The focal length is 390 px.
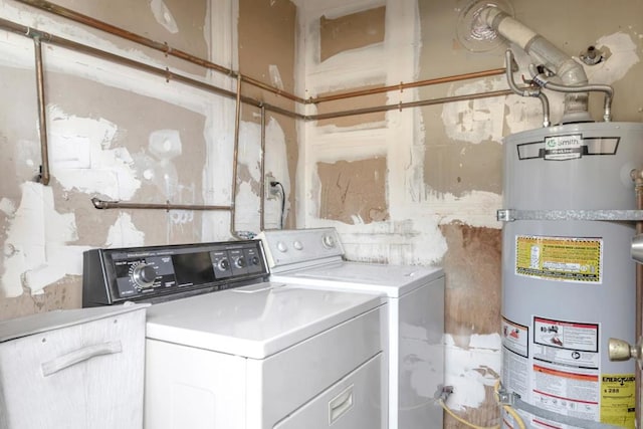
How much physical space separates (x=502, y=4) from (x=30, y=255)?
2137 millimetres

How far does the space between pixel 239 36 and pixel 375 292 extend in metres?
1.39

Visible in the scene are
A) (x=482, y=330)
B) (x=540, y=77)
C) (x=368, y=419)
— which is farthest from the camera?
(x=482, y=330)

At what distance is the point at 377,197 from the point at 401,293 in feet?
2.78

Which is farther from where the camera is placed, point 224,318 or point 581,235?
point 581,235

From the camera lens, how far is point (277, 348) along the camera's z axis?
870 mm

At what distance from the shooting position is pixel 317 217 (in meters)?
2.34

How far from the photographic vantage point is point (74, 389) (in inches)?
34.1

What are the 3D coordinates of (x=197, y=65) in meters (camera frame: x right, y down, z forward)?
(-0.53, -0.64, 1.69)

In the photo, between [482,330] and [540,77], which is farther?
[482,330]

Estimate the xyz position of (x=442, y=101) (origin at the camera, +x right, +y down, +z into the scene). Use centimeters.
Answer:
(60, -56, 196)

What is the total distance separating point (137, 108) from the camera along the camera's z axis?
1447 mm

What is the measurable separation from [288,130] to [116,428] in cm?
168

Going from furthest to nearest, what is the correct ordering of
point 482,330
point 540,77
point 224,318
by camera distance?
point 482,330 → point 540,77 → point 224,318

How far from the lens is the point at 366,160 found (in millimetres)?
2178

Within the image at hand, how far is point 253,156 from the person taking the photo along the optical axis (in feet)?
6.53

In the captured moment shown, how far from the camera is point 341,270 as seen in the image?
182 centimetres

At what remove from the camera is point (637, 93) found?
159 centimetres

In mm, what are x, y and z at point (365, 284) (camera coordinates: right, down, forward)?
(157, 252, 1410)

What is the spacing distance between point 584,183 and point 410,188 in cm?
86

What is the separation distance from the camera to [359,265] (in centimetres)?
201

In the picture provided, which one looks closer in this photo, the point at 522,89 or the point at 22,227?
the point at 22,227

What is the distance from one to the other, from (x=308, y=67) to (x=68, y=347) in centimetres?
197
